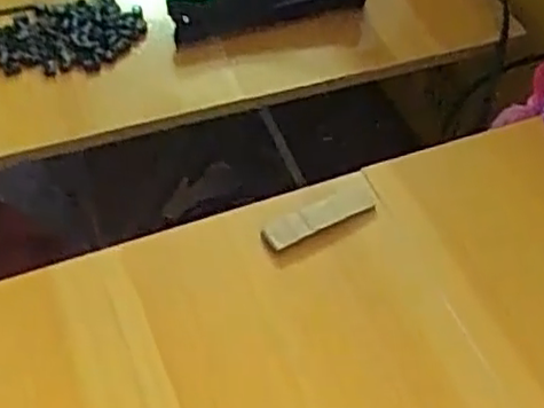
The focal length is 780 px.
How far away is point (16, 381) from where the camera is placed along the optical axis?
495 mm

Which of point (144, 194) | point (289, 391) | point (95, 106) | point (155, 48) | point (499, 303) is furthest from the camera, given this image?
point (144, 194)

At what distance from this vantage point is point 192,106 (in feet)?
2.263

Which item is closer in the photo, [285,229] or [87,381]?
[87,381]

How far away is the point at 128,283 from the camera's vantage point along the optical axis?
52.7 cm

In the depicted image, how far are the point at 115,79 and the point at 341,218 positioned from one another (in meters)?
0.283

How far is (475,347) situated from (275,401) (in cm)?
15.2

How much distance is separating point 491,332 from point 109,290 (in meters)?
0.263

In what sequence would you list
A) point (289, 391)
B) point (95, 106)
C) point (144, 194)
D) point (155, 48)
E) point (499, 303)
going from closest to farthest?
point (289, 391) → point (499, 303) → point (95, 106) → point (155, 48) → point (144, 194)

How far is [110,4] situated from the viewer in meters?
0.780

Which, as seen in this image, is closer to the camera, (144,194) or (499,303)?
(499,303)

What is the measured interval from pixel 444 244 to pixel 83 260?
25.6 cm

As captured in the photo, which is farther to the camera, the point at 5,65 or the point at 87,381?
the point at 5,65

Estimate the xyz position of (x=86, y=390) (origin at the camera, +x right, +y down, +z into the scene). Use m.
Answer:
(-0.116, 0.116, 0.491)

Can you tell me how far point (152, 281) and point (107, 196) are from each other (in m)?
0.673

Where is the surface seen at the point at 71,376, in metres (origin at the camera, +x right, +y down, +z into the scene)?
(-0.126, 0.108, 0.496)

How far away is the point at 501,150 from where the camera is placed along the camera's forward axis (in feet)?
1.957

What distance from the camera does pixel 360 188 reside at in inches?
22.67

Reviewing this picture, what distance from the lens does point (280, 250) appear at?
543mm

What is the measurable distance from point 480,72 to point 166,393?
1.832ft

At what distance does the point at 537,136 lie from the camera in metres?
0.611

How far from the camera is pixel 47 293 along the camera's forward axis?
527 millimetres

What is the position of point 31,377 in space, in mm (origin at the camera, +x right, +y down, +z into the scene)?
(-151, 109, 495)
